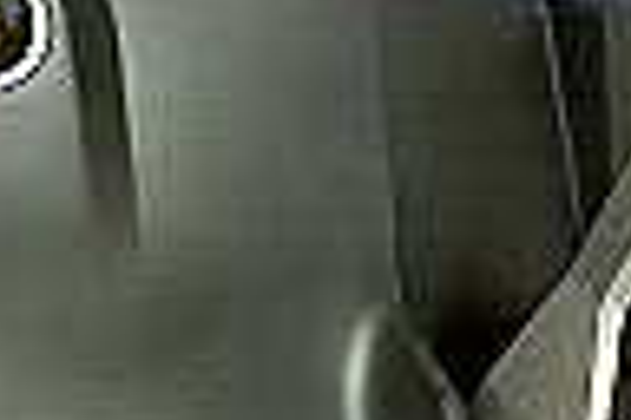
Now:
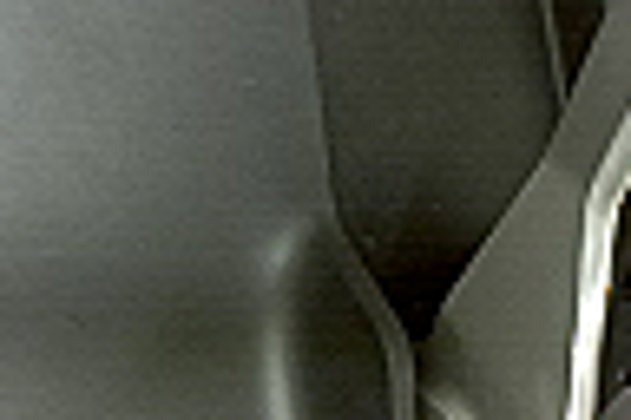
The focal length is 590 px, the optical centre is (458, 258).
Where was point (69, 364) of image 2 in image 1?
[215, 419]
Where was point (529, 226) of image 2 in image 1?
[556, 324]
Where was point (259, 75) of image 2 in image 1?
[352, 198]
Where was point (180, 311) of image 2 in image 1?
[290, 379]
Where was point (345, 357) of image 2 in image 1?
[410, 415]
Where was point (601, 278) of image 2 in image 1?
[609, 367]
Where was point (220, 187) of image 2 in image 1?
[322, 284]
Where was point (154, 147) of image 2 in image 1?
[279, 257]
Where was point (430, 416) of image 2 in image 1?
out of view
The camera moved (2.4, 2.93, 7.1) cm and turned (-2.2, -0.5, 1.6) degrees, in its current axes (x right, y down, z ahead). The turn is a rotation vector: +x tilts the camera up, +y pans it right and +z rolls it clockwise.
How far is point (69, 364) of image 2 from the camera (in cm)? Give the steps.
Match in image 1: (215, 419)
Lens distortion: small
Without the rotation = (215, 419) rotated by (2.2, 0.5, -1.6) degrees = (228, 401)
Parallax in x = 228 − 69 = 159 px
Pixels from centre = 228 − 458 = -230 px
Depth = (focal length × move right − pixels from centre × move ahead) / parallax = (590 × 2.4 − (-230) × 7.1) / 159 = (1416 − (-1633)) / 159 = 3049 / 159 = 19.2 cm
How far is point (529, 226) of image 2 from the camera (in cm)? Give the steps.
Match in image 1: (556, 324)
Lens distortion: small
Without the rotation = (556, 324) rotated by (2.2, 0.5, -1.6) degrees = (562, 298)
Parallax in y = 298 − 226 = 72 px
Pixels from centre = 298 − 258 = 40 px
Depth = (focal length × move down − pixels from centre × move ahead) / parallax = (590 × 2.93 − 40 × 7.1) / 72 = (1728.7 − 284) / 72 = 1444.7 / 72 = 20.1 cm
